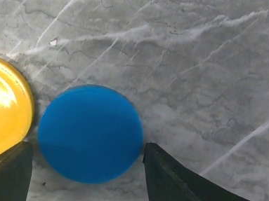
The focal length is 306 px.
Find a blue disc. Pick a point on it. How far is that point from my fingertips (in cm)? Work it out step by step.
Where the fingertips would meet: at (86, 148), depth: about 14.9 cm
Blue disc: at (90, 133), depth: about 14.4 cm
Ahead = object depth - fingertip depth = 14.4 - 14.9 = -0.5 cm
Right of the fingertips: about 0.2 cm
Down from the fingertips: about -0.8 cm
Distance = sqrt(ahead^2 + right^2 + down^2) = sqrt((-0.5)^2 + 0.2^2 + (-0.8)^2) = 1.0 cm
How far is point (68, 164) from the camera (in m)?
0.149
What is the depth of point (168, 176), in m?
0.097
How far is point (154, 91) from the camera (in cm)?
14.3
